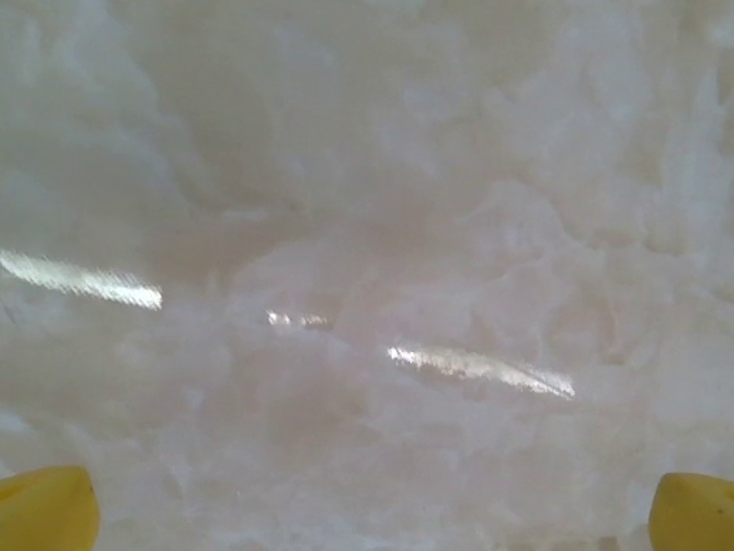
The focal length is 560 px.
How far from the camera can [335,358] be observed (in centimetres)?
17.5

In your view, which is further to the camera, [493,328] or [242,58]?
[493,328]

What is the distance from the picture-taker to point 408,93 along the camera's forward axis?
0.180 meters

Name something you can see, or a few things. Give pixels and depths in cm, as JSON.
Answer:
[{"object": "bare table", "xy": [379, 233], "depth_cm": 17.8}]

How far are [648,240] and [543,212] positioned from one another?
0.046 m

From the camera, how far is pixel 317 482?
0.175 meters

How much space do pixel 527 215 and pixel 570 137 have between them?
0.106ft

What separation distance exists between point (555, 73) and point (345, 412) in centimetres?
13.5

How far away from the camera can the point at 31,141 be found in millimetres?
152

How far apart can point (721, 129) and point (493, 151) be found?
0.099 metres

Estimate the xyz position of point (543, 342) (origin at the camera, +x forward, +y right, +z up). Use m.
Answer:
(0.195, 0.062, -0.024)

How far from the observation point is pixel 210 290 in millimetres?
165

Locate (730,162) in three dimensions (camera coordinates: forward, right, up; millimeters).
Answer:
(215, 141, 44)

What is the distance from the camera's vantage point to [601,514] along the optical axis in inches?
8.00

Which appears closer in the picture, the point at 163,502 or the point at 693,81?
the point at 163,502

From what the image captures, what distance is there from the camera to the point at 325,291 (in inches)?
6.86

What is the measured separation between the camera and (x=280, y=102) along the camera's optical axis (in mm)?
169

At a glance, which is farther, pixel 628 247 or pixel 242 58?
pixel 628 247
